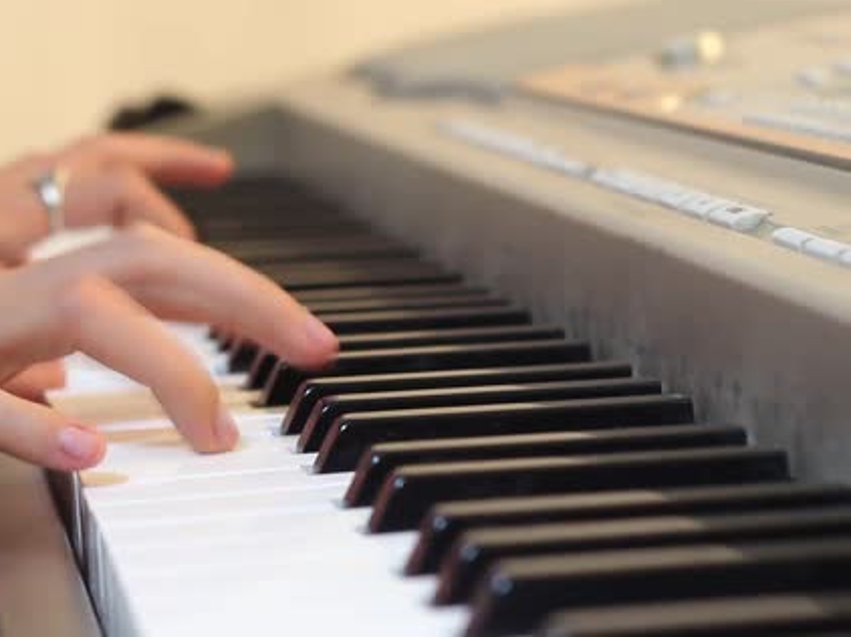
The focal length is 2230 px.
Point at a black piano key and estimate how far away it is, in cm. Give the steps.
Location: (565, 476)
Endpoints: (376, 496), (783, 456)
Size in pixels = √((783 − 376)² + (496 − 456)²) = 409 px
Real size ≈ 8.0 cm
Depth = focal length × real size / size in pixels = 2230 × 8.0 / 409 = 43.6 cm
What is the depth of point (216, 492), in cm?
46.3
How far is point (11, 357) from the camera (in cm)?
50.8
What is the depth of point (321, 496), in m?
0.455
